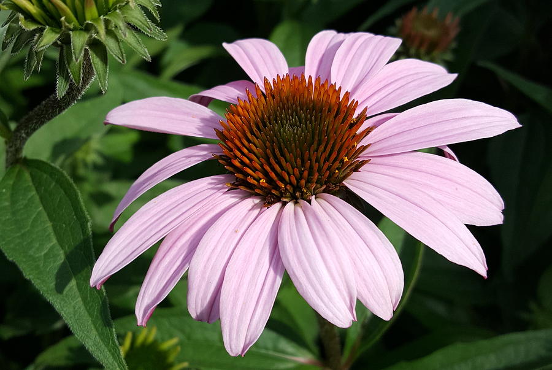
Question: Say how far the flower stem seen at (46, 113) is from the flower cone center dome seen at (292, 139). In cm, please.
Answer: I'd say 5.8 cm.

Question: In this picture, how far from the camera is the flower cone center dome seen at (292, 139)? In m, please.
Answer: The depth is 0.192 m.

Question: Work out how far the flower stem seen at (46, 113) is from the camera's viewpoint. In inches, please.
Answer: The depth is 8.0 in.

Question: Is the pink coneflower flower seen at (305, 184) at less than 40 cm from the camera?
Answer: Yes.

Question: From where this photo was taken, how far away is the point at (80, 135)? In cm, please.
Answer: 24.8 cm from the camera.

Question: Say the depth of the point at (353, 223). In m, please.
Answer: 0.174 m, roughly.

